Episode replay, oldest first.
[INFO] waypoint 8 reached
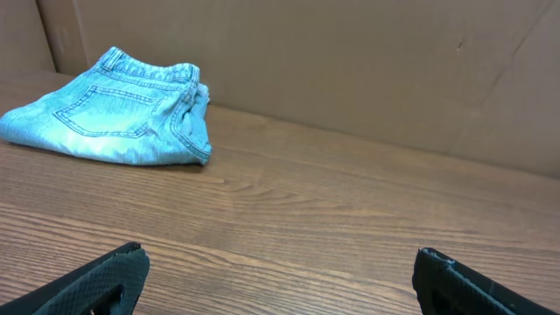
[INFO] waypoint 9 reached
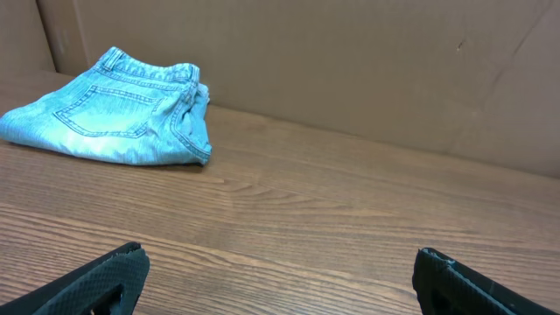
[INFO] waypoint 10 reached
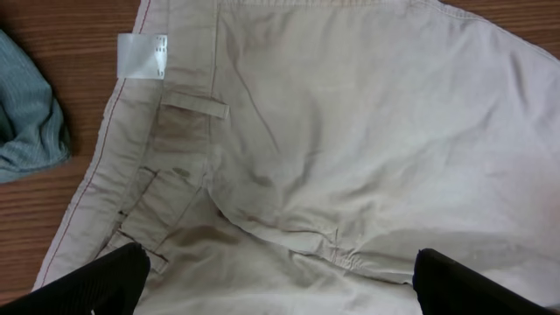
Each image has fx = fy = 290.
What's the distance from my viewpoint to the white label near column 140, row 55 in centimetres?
24.1 cm.
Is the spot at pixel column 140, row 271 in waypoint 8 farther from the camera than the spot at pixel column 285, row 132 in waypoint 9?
No.
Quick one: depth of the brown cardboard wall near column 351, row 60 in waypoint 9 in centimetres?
53.3 cm.
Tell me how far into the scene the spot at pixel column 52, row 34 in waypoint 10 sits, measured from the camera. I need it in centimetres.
23.1 cm.
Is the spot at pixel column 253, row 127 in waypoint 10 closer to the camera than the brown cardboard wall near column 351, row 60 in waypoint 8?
Yes.
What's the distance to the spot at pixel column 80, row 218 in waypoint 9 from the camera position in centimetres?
29.5 cm.
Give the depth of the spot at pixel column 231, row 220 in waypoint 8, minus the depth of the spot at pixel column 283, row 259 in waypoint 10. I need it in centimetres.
4.6 cm.
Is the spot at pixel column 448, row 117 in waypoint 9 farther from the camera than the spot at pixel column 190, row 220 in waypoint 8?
Yes.
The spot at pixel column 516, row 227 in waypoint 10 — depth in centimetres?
31.5 cm.
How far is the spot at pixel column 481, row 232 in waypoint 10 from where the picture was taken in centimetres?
31.0 cm.
